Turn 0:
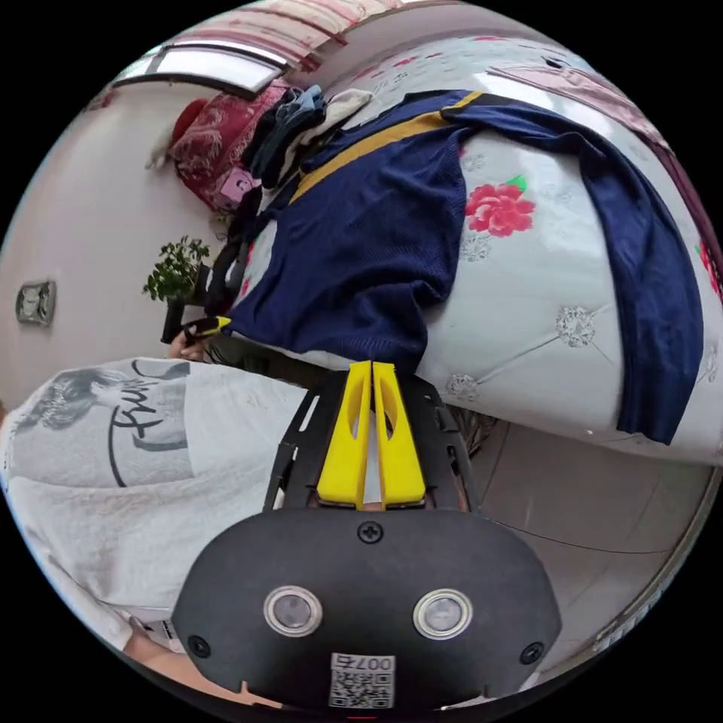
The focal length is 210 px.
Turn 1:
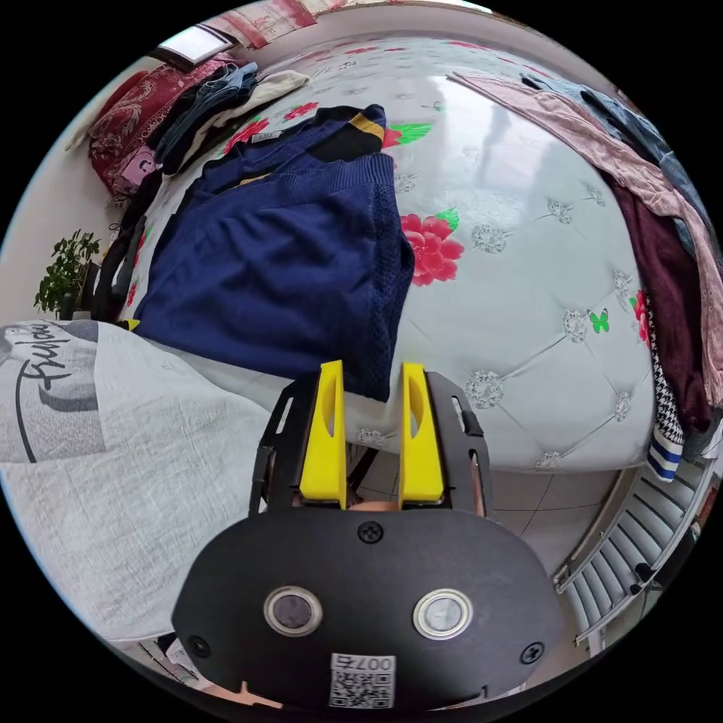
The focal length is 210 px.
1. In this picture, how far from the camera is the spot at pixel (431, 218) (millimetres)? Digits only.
181
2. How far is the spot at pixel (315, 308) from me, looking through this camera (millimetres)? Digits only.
201
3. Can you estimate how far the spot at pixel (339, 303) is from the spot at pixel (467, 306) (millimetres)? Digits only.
119
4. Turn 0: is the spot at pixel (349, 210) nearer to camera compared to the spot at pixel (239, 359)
yes
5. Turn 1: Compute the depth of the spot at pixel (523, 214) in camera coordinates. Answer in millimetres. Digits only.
154
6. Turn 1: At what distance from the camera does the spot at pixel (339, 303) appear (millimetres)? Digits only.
192
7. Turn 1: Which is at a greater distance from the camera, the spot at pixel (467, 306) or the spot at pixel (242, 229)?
spot at pixel (242, 229)
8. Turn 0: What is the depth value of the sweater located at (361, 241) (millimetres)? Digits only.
279
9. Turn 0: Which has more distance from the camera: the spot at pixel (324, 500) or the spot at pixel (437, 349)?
spot at pixel (437, 349)
